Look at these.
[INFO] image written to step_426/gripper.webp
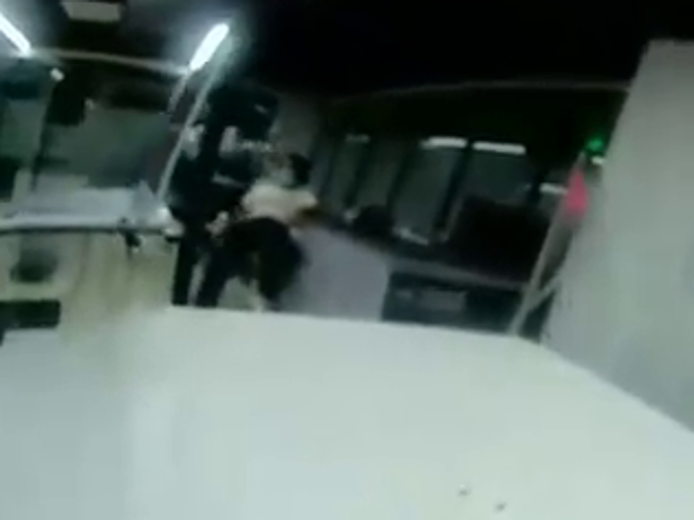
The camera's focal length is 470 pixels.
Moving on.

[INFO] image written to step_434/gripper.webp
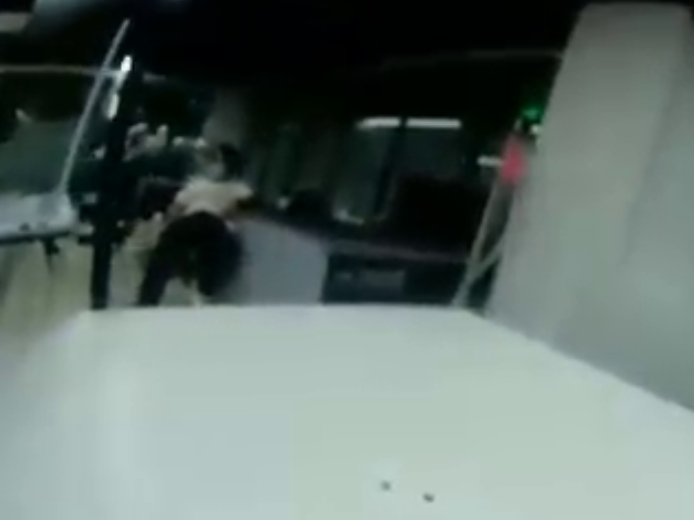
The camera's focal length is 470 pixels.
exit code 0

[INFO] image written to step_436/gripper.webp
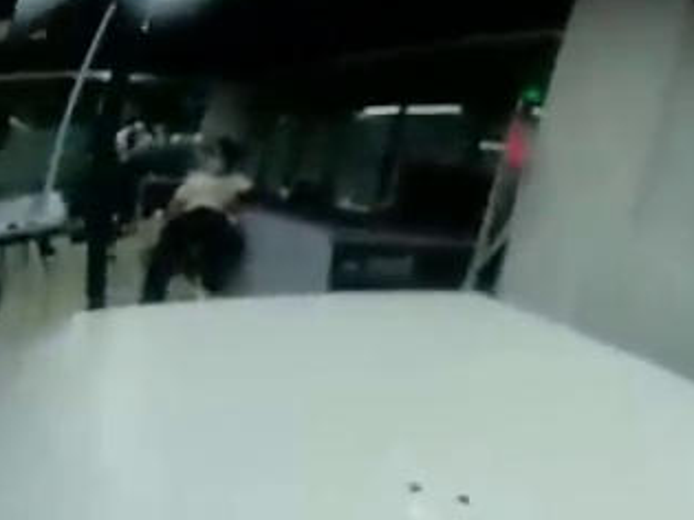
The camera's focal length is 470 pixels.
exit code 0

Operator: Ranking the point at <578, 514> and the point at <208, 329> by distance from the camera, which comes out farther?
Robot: The point at <208, 329>.
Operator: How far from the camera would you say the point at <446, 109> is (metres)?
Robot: 3.28 m.
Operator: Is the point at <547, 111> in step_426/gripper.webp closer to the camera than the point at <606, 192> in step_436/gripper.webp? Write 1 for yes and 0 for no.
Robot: 0
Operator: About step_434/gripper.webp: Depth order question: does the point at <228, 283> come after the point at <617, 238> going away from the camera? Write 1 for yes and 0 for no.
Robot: 1
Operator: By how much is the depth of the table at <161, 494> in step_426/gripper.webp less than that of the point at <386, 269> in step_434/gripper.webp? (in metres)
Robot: 2.10 m.
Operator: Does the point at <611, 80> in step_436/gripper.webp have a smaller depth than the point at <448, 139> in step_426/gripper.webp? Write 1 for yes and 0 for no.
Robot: 1
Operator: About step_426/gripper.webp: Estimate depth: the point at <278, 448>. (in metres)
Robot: 0.37 m.
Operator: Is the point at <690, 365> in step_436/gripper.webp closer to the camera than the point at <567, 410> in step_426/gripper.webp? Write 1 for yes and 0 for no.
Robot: 0
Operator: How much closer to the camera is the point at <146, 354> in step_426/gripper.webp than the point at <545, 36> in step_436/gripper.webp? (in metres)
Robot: 2.22 m.
